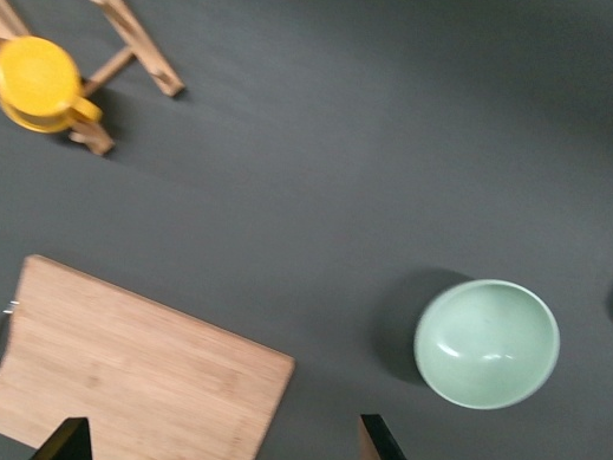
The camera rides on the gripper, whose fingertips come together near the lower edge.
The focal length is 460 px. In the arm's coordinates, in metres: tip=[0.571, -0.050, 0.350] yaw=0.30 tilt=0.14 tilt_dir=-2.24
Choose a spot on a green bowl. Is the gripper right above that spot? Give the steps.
Green bowl: at (486, 338)
Where the gripper would land: (282, 274)
Gap right in the image ≈ 0.218 m
Gap up in the image ≈ -0.070 m
Image right, in the arm's axes = (cos(yaw), sin(yaw)) = (cos(0.30), sin(0.30)) = (0.955, 0.296)
Image up, in the arm's axes = (-sin(yaw), cos(yaw)) = (-0.296, 0.955)
Move = gap right × image right + gap up × image up = 0.218 × (0.955, 0.296) + (-0.070) × (-0.296, 0.955) = (0.229, -0.002) m
New position = tip + move = (0.571, -0.050) + (0.229, -0.002) = (0.800, -0.052) m
Distance to move = √(0.229² + (-0.002)²) = 0.229 m
Lined up (within 0.02 m)? 0.229 ≥ 0.02, so no
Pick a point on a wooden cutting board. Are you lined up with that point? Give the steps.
Wooden cutting board: at (178, 394)
Where the gripper would land: (282, 274)
Gap right in the image ≈ -0.123 m
Gap up in the image ≈ -0.141 m
Image right, in the arm's axes = (cos(yaw), sin(yaw)) = (cos(0.30), sin(0.30)) = (0.955, 0.296)
Image up, in the arm's axes = (-sin(yaw), cos(yaw)) = (-0.296, 0.955)
Move = gap right × image right + gap up × image up = -0.123 × (0.955, 0.296) + (-0.141) × (-0.296, 0.955) = (-0.076, -0.171) m
New position = tip + move = (0.571, -0.050) + (-0.076, -0.171) = (0.495, -0.221) m
Distance to move = √((-0.076)² + (-0.171)²) = 0.187 m
Lined up (within 0.02 m)? 0.187 ≥ 0.02, so no
